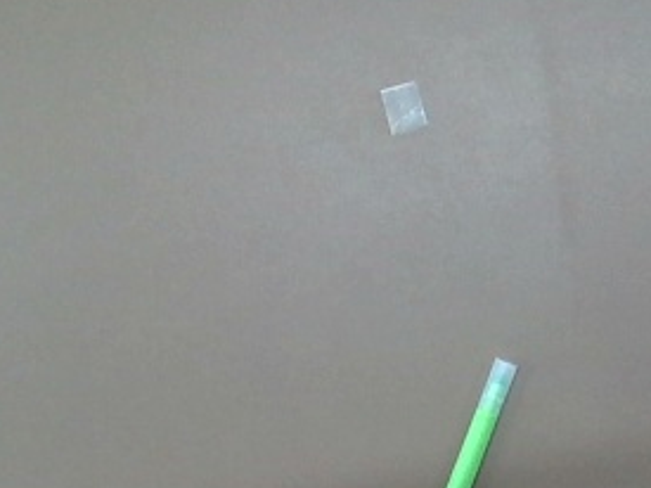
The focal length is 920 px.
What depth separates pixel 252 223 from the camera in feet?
2.062

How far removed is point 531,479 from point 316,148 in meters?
0.263

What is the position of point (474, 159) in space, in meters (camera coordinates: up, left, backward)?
(0.054, -0.098, -0.602)

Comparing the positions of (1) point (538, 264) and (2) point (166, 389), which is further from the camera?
(2) point (166, 389)

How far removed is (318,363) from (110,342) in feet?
0.474

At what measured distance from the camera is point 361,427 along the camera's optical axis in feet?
2.009

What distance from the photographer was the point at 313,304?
2.034 feet

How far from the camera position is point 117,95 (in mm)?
647

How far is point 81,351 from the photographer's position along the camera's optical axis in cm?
64.9

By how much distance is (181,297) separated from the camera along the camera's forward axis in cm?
63.7

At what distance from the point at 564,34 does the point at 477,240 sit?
0.143 metres

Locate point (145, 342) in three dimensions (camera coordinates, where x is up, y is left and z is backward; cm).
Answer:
(-6.8, 12.1, -64.1)

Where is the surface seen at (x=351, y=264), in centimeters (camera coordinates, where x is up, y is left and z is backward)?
(-1.4, -1.8, -61.6)

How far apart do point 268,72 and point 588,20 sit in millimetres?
210

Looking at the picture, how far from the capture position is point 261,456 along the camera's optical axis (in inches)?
24.60

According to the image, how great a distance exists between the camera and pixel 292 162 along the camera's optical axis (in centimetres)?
62.4

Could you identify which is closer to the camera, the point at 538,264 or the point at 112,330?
the point at 538,264

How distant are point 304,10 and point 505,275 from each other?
0.711 feet

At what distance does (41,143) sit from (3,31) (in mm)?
77

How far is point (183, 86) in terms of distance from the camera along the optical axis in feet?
2.095

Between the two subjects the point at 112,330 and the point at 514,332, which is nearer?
the point at 514,332
